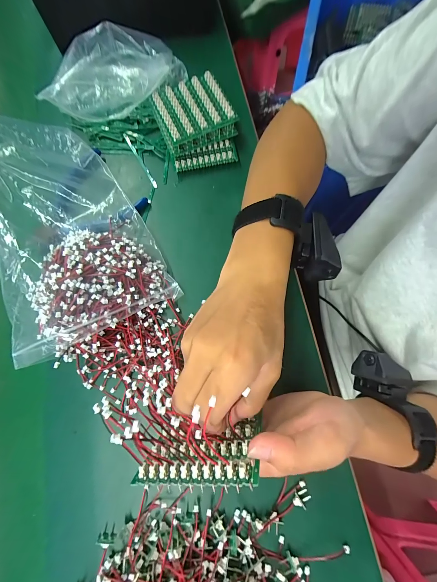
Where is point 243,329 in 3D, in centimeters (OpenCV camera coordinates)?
(1.6, 2.5, 15.8)

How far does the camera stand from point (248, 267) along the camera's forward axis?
0.650 ft

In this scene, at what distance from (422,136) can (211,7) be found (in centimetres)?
42.5

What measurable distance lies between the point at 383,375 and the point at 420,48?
0.867 feet

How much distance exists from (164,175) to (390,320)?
13.05 inches

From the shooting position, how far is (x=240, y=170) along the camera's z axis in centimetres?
32.6

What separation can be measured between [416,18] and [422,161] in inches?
4.02

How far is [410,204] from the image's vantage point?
10.37 inches

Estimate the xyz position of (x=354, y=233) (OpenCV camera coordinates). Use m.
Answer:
(0.176, -0.075, 0.321)

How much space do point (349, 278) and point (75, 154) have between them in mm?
418

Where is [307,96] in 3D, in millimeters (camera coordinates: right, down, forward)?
(86, -189, 239)

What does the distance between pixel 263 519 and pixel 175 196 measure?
1.174ft

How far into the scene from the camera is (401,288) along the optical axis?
265mm

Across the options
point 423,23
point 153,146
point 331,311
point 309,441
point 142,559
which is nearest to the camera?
point 309,441

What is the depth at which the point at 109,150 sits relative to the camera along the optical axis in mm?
335

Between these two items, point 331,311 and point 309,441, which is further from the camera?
point 331,311

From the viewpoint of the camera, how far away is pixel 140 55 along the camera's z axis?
308 millimetres

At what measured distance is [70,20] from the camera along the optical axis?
0.334 meters

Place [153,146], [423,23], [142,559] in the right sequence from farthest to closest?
[153,146] → [142,559] → [423,23]

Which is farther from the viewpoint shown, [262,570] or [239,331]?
[262,570]

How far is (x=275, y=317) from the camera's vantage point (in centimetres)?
17.9

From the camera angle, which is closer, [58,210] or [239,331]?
[239,331]

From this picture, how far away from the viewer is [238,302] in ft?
0.577
